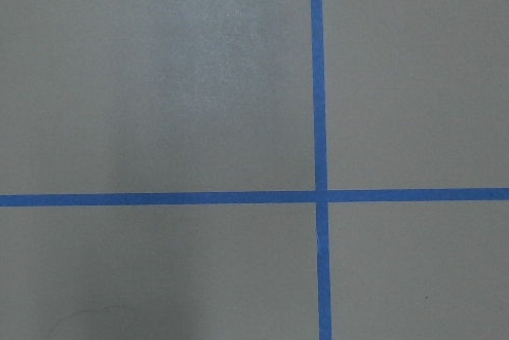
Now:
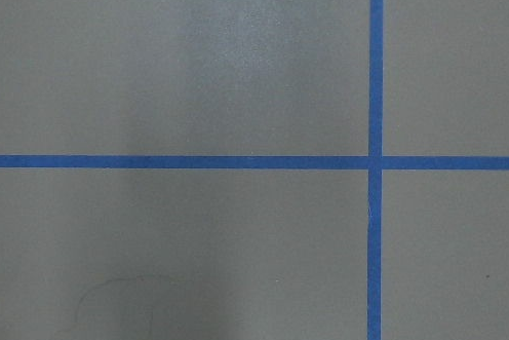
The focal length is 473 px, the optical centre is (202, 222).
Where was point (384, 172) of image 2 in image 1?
[330, 204]
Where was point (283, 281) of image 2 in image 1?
[241, 308]
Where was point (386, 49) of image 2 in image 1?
[328, 94]
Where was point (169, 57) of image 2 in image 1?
[131, 102]
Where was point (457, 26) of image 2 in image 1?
[389, 73]
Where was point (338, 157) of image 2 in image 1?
[288, 192]
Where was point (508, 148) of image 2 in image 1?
[439, 181]
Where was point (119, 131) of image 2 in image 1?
[85, 171]
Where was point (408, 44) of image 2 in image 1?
[347, 89]
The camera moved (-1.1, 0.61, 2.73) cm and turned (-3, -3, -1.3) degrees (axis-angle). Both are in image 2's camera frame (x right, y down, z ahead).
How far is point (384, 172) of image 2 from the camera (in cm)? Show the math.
Same point in image 1: (330, 204)
Lens distortion: small
With the camera's turn undone = (330, 204) rotated by (3, 3, 1.3) degrees = (358, 182)
Disparity in x = 358 - 384 = -26 px
Pixels from centre = 358 - 202 = 156 px
Depth = (focal length · move right - pixels from centre · move ahead) / disparity = (473 · (-1.1) - 156 · 2.73) / (-26) = (-520.3 - 425.88) / (-26) = -946.18 / (-26) = 36.4 cm
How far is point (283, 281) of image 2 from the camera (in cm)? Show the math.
Same point in image 1: (241, 308)
Lens distortion: small
With the camera's turn undone = (241, 308) rotated by (3, 3, 1.3) degrees = (264, 284)
Disparity in x = 264 - 283 = -19 px
Pixels from centre = 264 - 202 = 62 px
Depth = (focal length · move right - pixels from centre · move ahead) / disparity = (473 · (-1.1) - 62 · 2.73) / (-19) = (-520.3 - 169.26) / (-19) = -689.56 / (-19) = 36.3 cm
